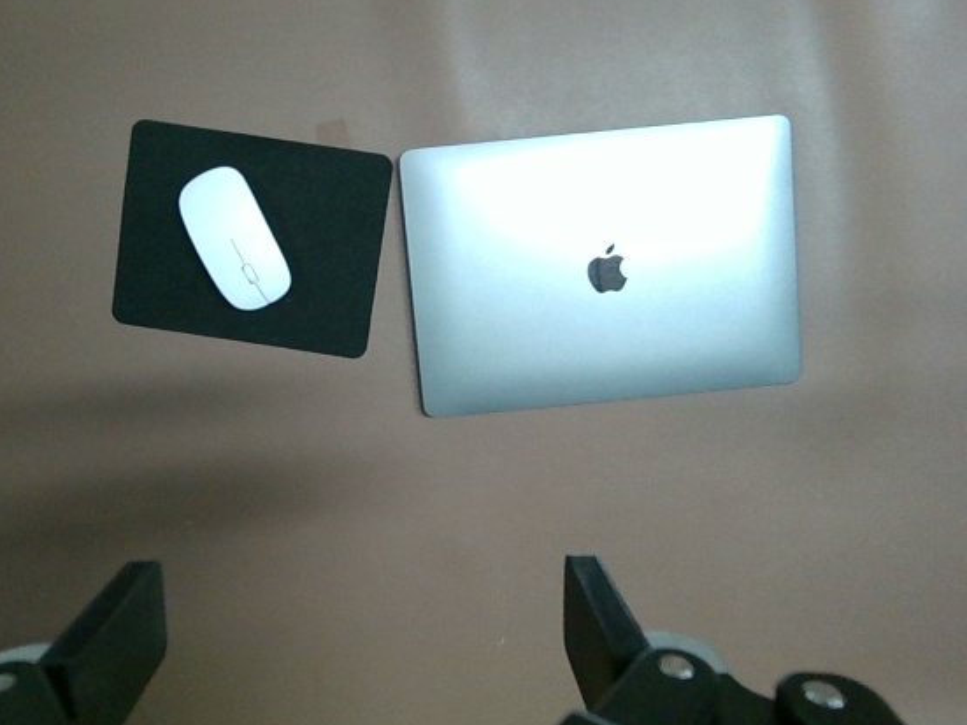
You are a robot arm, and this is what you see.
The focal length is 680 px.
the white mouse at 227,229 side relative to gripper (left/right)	Left
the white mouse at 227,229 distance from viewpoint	51 cm
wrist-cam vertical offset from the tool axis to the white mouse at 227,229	Up: 10 cm
